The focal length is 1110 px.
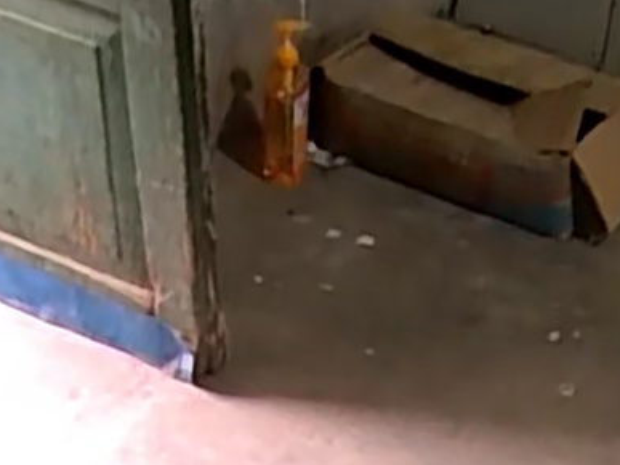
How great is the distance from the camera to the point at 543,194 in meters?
1.658

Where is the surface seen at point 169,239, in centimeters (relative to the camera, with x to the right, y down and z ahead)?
(-16.4, 0.9, 133.9)

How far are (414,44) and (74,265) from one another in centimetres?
80.7

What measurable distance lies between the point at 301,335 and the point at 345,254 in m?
0.195

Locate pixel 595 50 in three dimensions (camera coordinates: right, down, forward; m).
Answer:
(0.638, -0.409, 2.436)

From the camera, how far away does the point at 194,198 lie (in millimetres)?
1275

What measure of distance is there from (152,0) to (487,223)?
2.386 feet

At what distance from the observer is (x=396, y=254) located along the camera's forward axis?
5.587 ft

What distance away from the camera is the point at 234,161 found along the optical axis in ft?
6.208

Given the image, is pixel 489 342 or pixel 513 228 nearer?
pixel 489 342

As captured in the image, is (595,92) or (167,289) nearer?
(167,289)

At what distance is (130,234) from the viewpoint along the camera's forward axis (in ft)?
4.503

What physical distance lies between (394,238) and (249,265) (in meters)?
0.233

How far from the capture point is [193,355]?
141.2 cm

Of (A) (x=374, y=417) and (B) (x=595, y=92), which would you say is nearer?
(A) (x=374, y=417)

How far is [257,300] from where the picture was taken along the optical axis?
1.614 metres

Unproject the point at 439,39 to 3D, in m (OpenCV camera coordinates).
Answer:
(0.229, -0.339, 1.945)

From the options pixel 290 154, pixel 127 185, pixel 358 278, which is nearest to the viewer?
pixel 127 185

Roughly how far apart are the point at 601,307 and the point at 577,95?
34.1 centimetres

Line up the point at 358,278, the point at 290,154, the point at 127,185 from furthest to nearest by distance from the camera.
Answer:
the point at 290,154 → the point at 358,278 → the point at 127,185

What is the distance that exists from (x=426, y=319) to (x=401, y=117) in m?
0.381

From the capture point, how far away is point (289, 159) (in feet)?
5.995

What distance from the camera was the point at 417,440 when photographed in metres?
1.362
